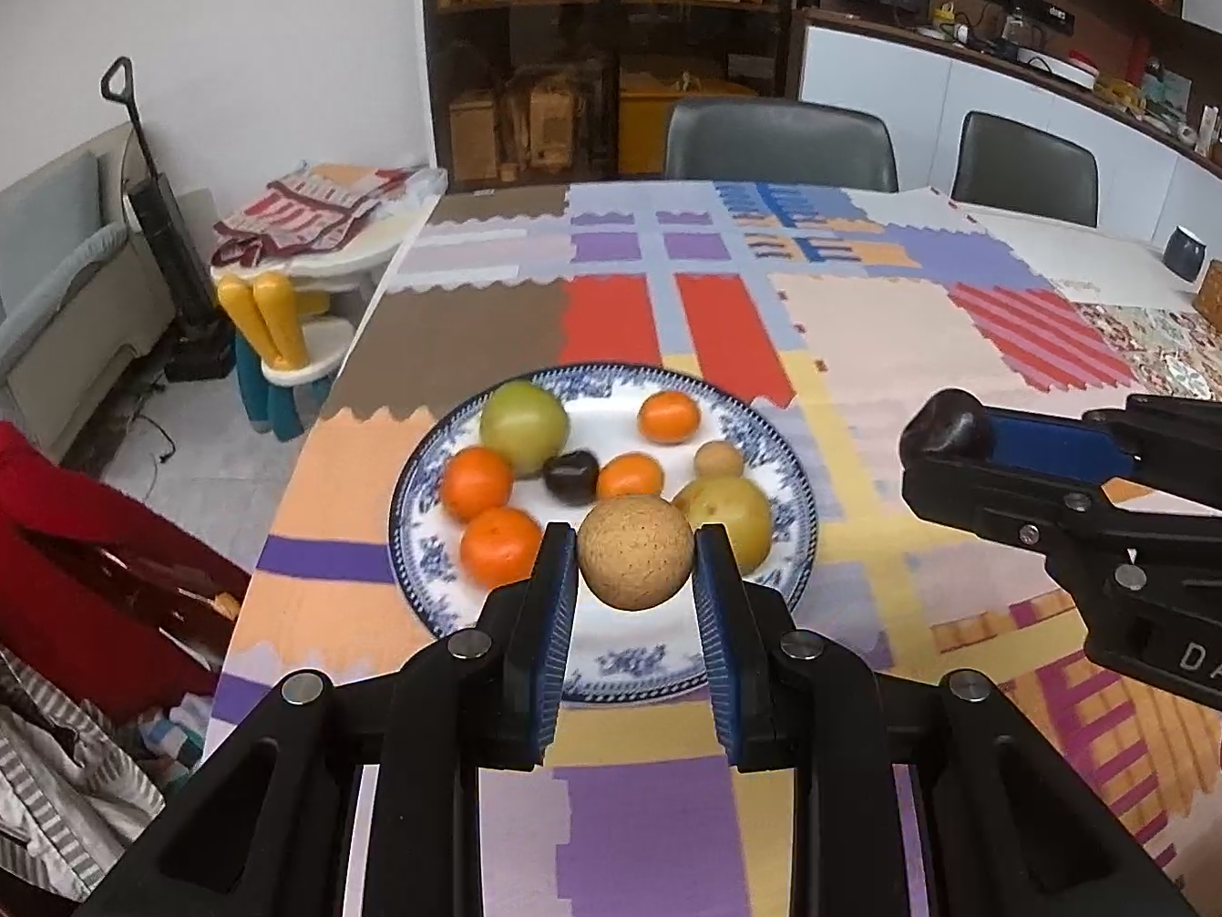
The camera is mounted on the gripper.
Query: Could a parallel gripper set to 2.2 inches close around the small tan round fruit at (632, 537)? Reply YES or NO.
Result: YES
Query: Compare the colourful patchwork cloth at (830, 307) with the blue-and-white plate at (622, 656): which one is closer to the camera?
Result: The blue-and-white plate sits closer.
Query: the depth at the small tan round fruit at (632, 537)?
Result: I'd say 4.2 inches.
